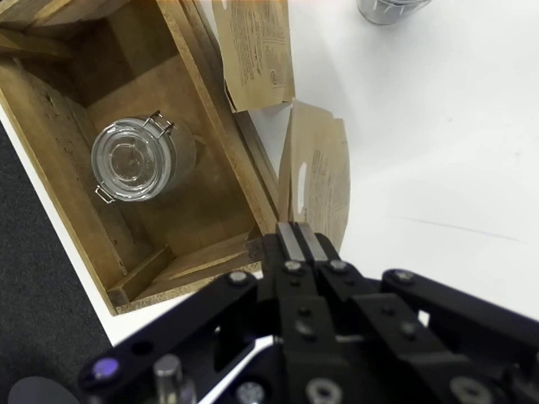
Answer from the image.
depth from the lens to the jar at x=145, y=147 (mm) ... 428
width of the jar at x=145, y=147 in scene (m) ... 0.128
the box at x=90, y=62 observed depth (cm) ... 52.8
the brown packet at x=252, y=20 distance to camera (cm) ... 36.0
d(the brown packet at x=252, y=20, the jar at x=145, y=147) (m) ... 0.172
